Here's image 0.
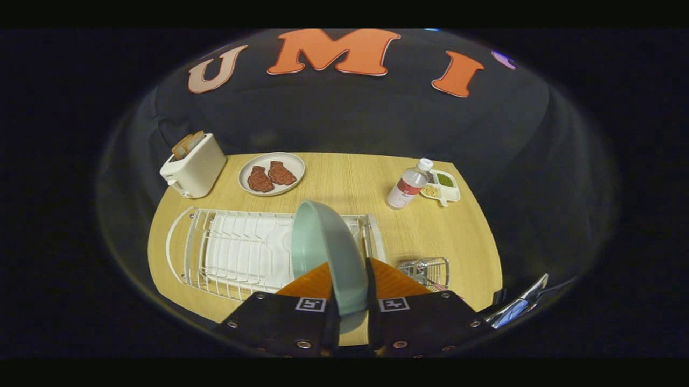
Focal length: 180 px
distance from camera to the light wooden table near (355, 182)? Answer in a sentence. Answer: The light wooden table near (355, 182) is at a depth of 49.7 cm.
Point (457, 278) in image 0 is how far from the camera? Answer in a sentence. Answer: Along the camera's viewing axis, point (457, 278) in image 0 is 36.1 cm out.
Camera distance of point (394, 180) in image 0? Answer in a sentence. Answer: The range from the camera to point (394, 180) in image 0 is 52.3 cm.
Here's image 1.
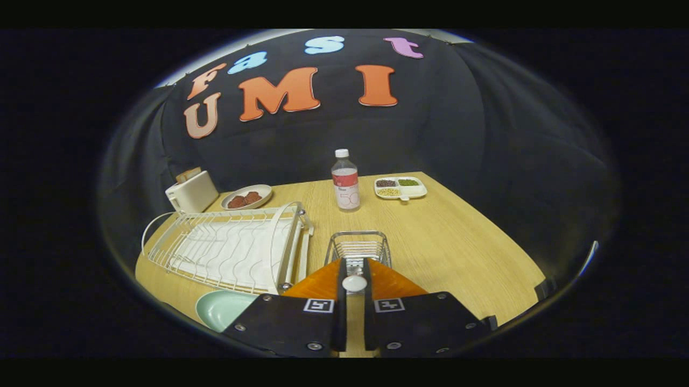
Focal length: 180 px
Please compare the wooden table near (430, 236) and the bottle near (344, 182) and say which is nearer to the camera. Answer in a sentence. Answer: When the wooden table near (430, 236) and the bottle near (344, 182) are compared by distance to the camera, the closer is the wooden table.
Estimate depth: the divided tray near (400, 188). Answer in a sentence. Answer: The estimated depth of the divided tray near (400, 188) from the camera is 52.6 cm.
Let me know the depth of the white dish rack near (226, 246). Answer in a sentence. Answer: The image puts the white dish rack near (226, 246) at a depth of 31.7 cm.
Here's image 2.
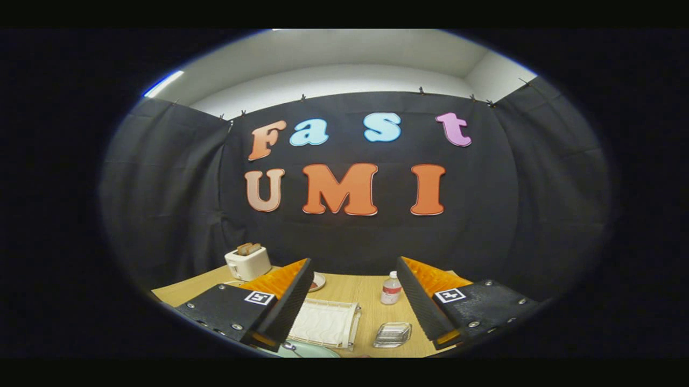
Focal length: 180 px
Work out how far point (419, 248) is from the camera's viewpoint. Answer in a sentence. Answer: From the viewpoint of this photo, point (419, 248) is 78.5 cm away.
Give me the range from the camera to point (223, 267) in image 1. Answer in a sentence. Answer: Along the camera's viewing axis, point (223, 267) in image 1 is 26.5 cm out.
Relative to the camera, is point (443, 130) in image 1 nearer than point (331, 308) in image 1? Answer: no
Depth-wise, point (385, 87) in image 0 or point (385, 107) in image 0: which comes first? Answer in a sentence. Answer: Point (385, 87) in image 0 and point (385, 107) in image 0 differ in depth, and the closer of them is point (385, 87) in image 0.
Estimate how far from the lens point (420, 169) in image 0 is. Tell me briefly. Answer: Point (420, 169) in image 0 sits 34.5 cm from the camera.
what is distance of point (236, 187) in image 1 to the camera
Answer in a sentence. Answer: Seen from the camera, point (236, 187) in image 1 lies at a depth of 69.4 cm.
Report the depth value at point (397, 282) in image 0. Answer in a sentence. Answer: The distance between the lens and point (397, 282) in image 0 is 9.7 cm.
